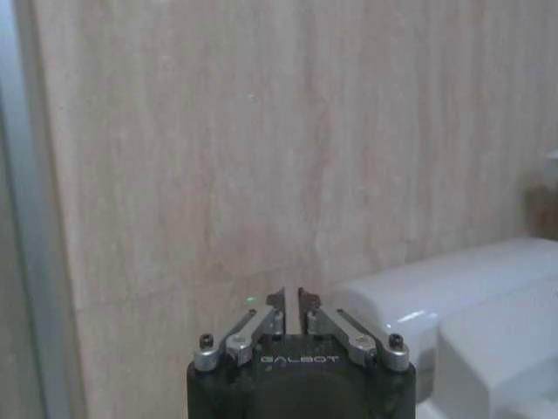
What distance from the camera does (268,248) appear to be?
462 mm

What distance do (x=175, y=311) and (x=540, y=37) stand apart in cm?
89.6

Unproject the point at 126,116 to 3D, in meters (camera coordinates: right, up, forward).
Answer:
(-0.209, 0.099, 0.373)

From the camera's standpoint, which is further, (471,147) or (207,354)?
(471,147)

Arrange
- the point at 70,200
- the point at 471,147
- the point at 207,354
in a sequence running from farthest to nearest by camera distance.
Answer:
the point at 471,147, the point at 70,200, the point at 207,354

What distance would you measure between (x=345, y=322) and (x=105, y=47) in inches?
15.48

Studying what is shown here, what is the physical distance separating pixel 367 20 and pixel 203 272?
1.370ft

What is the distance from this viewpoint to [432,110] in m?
0.560

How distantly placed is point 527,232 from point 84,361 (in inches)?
37.64

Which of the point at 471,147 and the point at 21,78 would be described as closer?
the point at 21,78

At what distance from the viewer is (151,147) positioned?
0.386 m

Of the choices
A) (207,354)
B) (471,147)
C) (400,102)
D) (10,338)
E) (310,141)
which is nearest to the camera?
(207,354)

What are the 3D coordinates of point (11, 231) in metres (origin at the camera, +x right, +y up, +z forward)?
(-0.304, -0.013, 0.313)

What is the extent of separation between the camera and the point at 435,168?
57.9cm

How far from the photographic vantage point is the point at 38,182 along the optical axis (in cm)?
32.6

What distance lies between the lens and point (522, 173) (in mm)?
685

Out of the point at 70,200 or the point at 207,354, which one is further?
the point at 70,200

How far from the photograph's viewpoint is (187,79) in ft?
1.292

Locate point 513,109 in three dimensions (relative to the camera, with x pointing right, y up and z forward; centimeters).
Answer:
(52.7, 18.5, 64.8)

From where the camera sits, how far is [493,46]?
1.976ft

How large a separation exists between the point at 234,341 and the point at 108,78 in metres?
0.356

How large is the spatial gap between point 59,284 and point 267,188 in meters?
0.291

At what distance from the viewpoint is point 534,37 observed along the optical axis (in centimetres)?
65.0
